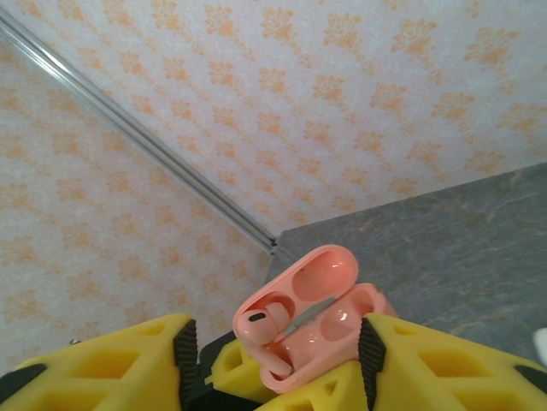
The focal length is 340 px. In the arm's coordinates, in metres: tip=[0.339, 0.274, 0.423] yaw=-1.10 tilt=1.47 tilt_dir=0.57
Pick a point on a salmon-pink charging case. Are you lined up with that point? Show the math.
Salmon-pink charging case: at (321, 344)
Going straight down, the gripper lands: below the image
Gap right in the image ≈ -0.014 m
Gap up in the image ≈ 0.022 m
Image right, in the arm's axes = (cos(yaw), sin(yaw)) = (cos(-1.10), sin(-1.10)) = (0.454, -0.891)
Image up, in the arm's axes = (-sin(yaw), cos(yaw)) = (0.891, 0.454)
Move = gap right * image right + gap up * image up = -0.014 * (0.454, -0.891) + 0.022 * (0.891, 0.454) = (0.013, 0.022) m
New position = tip + move = (0.339, 0.274) + (0.013, 0.022) = (0.352, 0.296) m
Distance to move = sqrt(0.013^2 + 0.022^2) = 0.026 m
Lined up (within 0.02 m)? 0.026 >= 0.02, so no
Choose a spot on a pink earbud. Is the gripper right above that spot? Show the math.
Pink earbud: at (259, 327)
Going straight down, the gripper lands: below the image
Gap right in the image ≈ -0.032 m
Gap up in the image ≈ 0.028 m
Image right, in the arm's axes = (cos(yaw), sin(yaw)) = (cos(-1.10), sin(-1.10)) = (0.454, -0.891)
Image up, in the arm's axes = (-sin(yaw), cos(yaw)) = (0.891, 0.454)
Move = gap right * image right + gap up * image up = -0.032 * (0.454, -0.891) + 0.028 * (0.891, 0.454) = (0.010, 0.041) m
New position = tip + move = (0.339, 0.274) + (0.010, 0.041) = (0.349, 0.315) m
Distance to move = sqrt(0.010^2 + 0.041^2) = 0.042 m
Lined up (within 0.02 m)? 0.042 >= 0.02, so no
